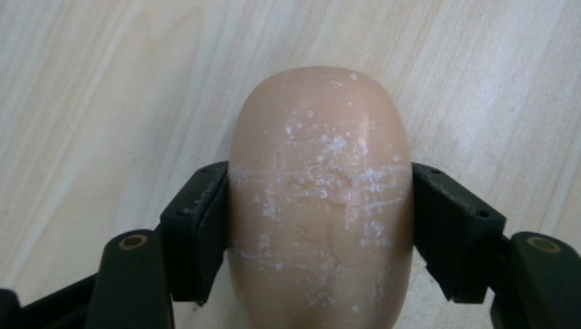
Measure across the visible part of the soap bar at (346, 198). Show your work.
Actual size ≈ 5.1 cm
Endpoints: (229, 198), (411, 198)
Apparent size = 411 - 229 = 182 px
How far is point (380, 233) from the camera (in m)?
0.075
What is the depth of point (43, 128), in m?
0.124
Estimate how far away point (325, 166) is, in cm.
7.4
